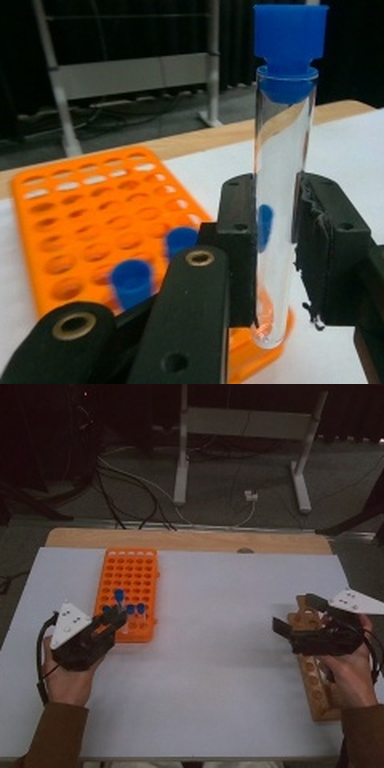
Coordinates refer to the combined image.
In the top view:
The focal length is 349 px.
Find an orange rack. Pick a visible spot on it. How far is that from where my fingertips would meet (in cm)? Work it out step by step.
Where the fingertips would meet: pixel (274, 216), depth ≈ 11.4 cm
Orange rack: pixel (77, 205), depth ≈ 27.0 cm
Ahead = object depth − fingertip depth = 27.0 − 11.4 = 15.6 cm
Right of the fingertips ≈ -14.0 cm
Down from the fingertips ≈ 0.3 cm
Straight-line distance = √(ahead² + right² + down²) = √(15.6² + (-14.0)² + 0.3²) = 21.0 cm
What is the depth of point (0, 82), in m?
1.31
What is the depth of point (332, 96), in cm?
154.3
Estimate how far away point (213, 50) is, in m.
1.71
